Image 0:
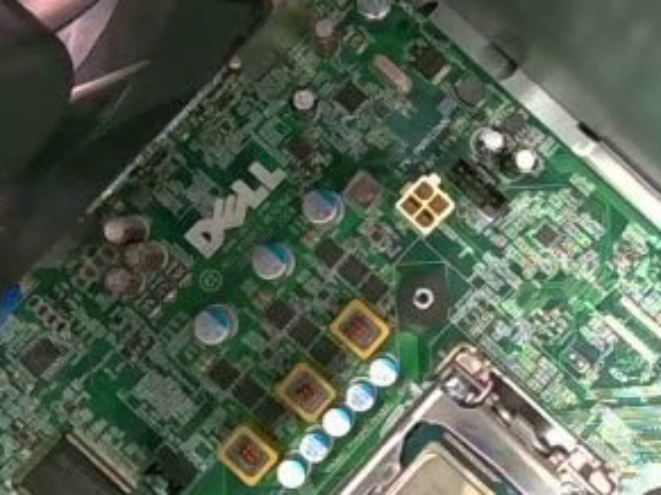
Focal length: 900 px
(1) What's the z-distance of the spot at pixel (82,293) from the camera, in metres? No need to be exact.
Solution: 0.22
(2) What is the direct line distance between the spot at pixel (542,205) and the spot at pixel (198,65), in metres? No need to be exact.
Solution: 0.09
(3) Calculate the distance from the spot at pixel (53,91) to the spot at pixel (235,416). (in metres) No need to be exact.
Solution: 0.11
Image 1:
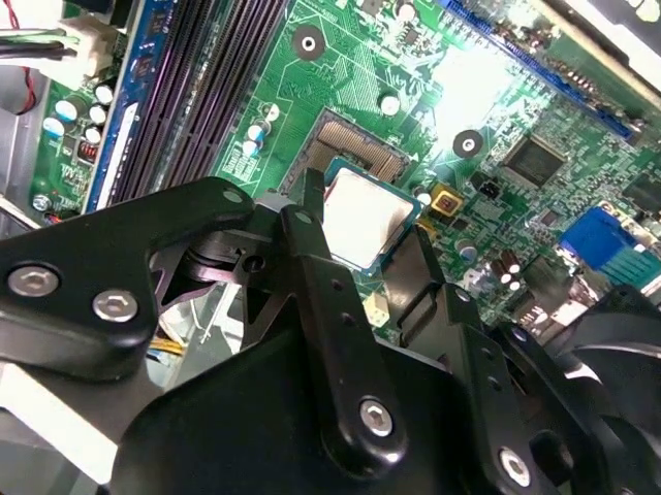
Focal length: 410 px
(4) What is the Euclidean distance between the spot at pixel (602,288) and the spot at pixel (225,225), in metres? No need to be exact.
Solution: 0.17
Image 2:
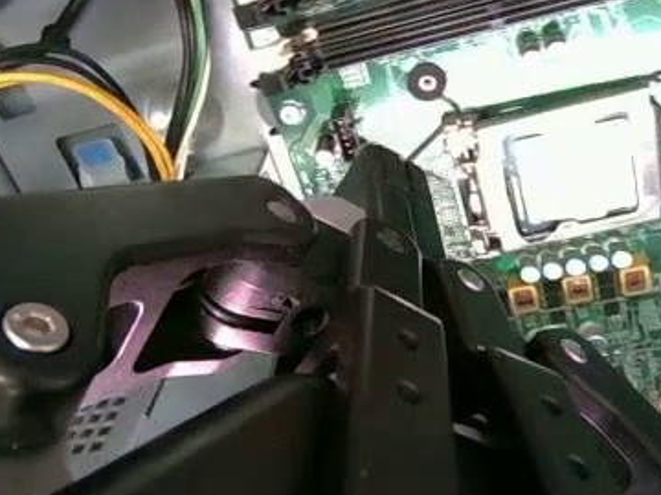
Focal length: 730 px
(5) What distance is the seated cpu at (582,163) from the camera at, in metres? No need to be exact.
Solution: 0.22
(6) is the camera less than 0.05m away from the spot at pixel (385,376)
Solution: Nope.
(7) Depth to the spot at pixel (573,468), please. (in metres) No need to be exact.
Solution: 0.09
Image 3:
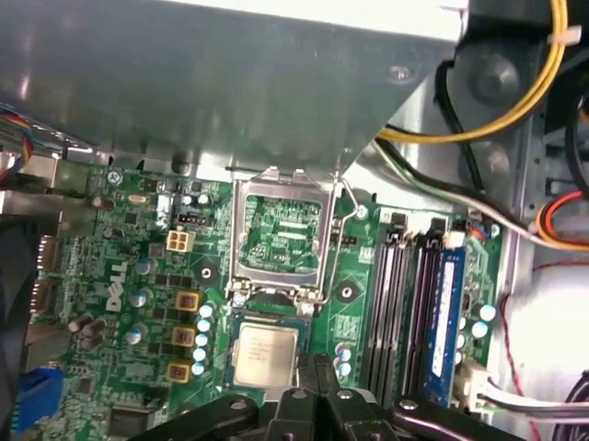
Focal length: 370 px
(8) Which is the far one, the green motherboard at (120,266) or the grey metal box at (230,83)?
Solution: green motherboard
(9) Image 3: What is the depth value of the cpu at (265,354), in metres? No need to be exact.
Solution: 0.19
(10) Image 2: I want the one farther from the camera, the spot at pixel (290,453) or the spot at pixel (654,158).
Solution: spot at pixel (654,158)
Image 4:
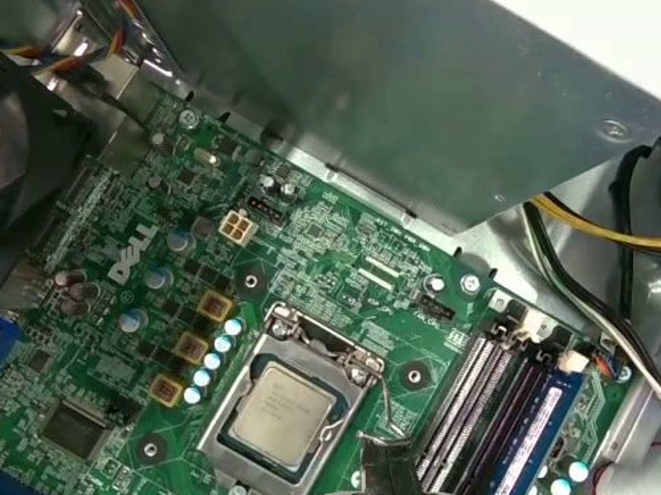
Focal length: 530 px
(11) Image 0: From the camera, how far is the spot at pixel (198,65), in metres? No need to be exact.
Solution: 0.16
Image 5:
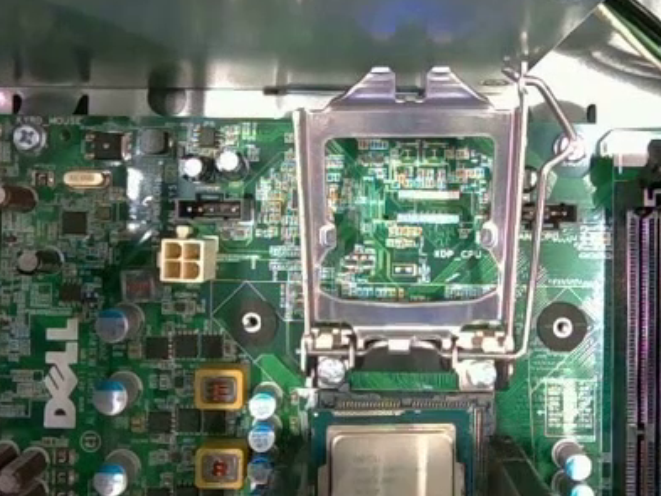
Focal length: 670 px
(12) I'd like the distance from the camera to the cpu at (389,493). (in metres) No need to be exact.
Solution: 0.16
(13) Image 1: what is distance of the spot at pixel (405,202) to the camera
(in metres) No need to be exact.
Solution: 0.15
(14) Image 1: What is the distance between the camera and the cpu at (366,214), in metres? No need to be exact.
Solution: 0.15
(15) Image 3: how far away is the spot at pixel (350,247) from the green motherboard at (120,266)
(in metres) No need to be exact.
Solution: 0.12
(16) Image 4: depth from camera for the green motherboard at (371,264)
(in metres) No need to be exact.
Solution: 0.21
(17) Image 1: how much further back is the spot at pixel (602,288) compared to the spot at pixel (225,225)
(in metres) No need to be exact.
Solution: 0.08
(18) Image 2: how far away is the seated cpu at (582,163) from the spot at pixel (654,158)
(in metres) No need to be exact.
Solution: 0.02
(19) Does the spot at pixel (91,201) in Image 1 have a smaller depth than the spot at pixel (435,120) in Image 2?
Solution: Yep.
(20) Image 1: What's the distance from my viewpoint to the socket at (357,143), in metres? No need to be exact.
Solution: 0.17
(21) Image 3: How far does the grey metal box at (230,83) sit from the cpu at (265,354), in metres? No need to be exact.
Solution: 0.14
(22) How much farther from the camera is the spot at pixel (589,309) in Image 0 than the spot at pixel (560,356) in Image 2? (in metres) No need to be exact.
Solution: 0.09
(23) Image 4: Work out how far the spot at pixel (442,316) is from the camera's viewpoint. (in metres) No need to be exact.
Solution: 0.20
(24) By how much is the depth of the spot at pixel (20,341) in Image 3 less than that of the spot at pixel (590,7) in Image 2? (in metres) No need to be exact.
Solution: 0.06
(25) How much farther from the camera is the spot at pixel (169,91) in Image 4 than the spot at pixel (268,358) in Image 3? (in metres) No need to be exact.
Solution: 0.03
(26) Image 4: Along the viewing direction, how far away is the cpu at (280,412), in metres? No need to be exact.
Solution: 0.20
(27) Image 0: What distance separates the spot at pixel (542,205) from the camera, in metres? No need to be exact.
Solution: 0.21
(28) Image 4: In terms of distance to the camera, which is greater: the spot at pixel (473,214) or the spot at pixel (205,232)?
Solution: spot at pixel (205,232)
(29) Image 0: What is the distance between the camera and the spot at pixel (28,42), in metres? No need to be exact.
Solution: 0.11
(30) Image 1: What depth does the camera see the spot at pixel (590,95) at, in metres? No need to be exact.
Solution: 0.13
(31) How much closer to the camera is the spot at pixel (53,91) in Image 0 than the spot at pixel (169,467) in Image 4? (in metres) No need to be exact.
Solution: 0.08
